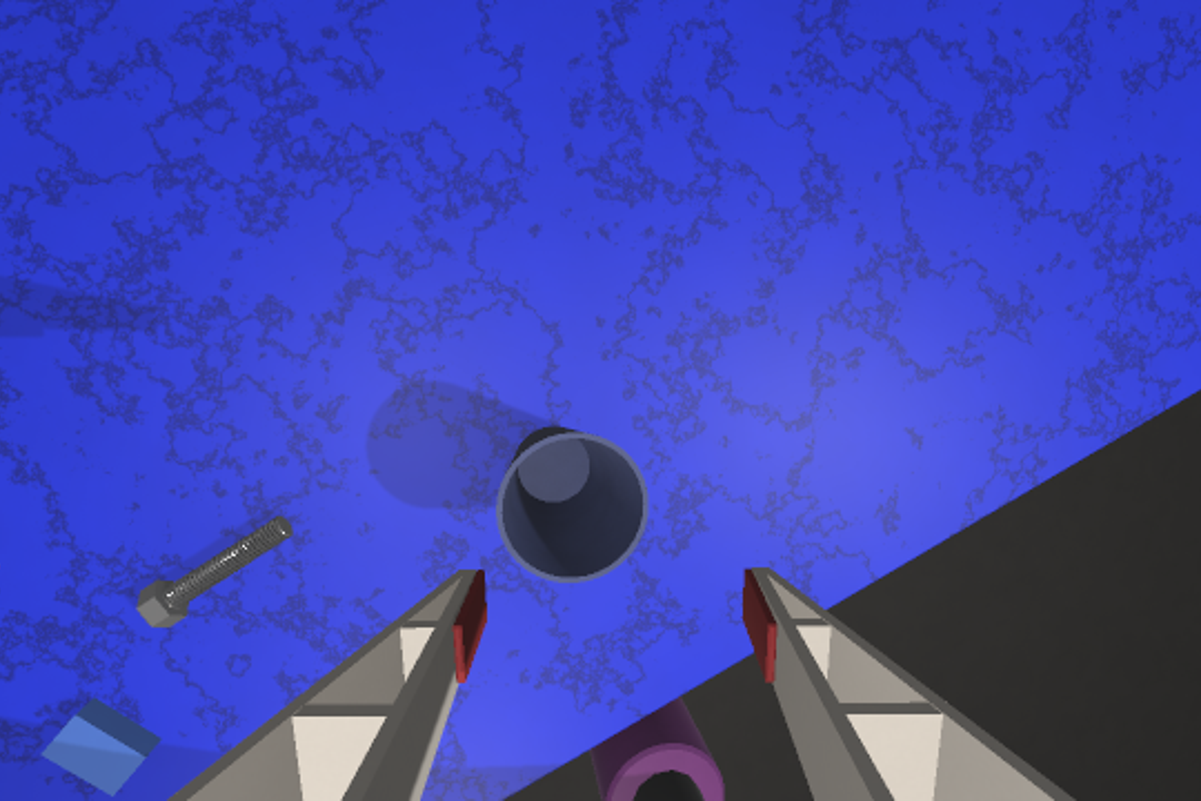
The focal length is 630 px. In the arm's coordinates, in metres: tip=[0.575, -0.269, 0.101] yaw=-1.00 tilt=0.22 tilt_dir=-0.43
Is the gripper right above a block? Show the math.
Block: pixel (101, 746)
Spot straight below the gripper: (542, 442)
Gap right in the image ~ -0.267 m
Gap up in the image ~ -0.194 m
Image right, in the arm's axes = (cos(yaw), sin(yaw)) = (cos(-1.00), sin(-1.00)) = (0.540, -0.841)
Image up, in the arm's axes = (-sin(yaw), cos(yaw)) = (0.841, 0.540)
Move = gap right * image right + gap up * image up = -0.267 * (0.540, -0.841) + (-0.194) * (0.841, 0.540) = (-0.307, 0.120) m
Target = tip + move = (0.575, -0.269) + (-0.307, 0.120) = (0.268, -0.149) m
Distance to move = sqrt((-0.307)**2 + 0.120**2) = 0.330 m
Lined up (within 0.02 m)? 0.330 >= 0.02, so no
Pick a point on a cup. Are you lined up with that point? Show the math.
Cup: pixel (570, 506)
Spot straight below the gripper: (542, 442)
Gap right in the image ~ 0.025 m
Gap up in the image ~ -0.059 m
Image right, in the arm's axes = (cos(yaw), sin(yaw)) = (cos(-1.00), sin(-1.00)) = (0.540, -0.841)
Image up, in the arm's axes = (-sin(yaw), cos(yaw)) = (0.841, 0.540)
Move = gap right * image right + gap up * image up = 0.025 * (0.540, -0.841) + (-0.059) * (0.841, 0.540) = (-0.036, -0.053) m
Target = tip + move = (0.575, -0.269) + (-0.036, -0.053) = (0.539, -0.322) m
Distance to move = sqrt((-0.036)**2 + (-0.053)**2) = 0.064 m
Lined up (within 0.02 m)? 0.064 >= 0.02, so no
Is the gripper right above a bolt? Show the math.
Bolt: pixel (201, 579)
Spot straight below the gripper: (542, 442)
Gap right in the image ~ -0.205 m
Gap up in the image ~ -0.093 m
Image right, in the arm's axes = (cos(yaw), sin(yaw)) = (cos(-1.00), sin(-1.00)) = (0.540, -0.841)
Image up, in the arm's axes = (-sin(yaw), cos(yaw)) = (0.841, 0.540)
Move = gap right * image right + gap up * image up = -0.205 * (0.540, -0.841) + (-0.093) * (0.841, 0.540) = (-0.189, 0.122) m
Target = tip + move = (0.575, -0.269) + (-0.189, 0.122) = (0.386, -0.147) m
Distance to move = sqrt((-0.189)**2 + 0.122**2) = 0.225 m
Lined up (within 0.02 m)? 0.225 >= 0.02, so no
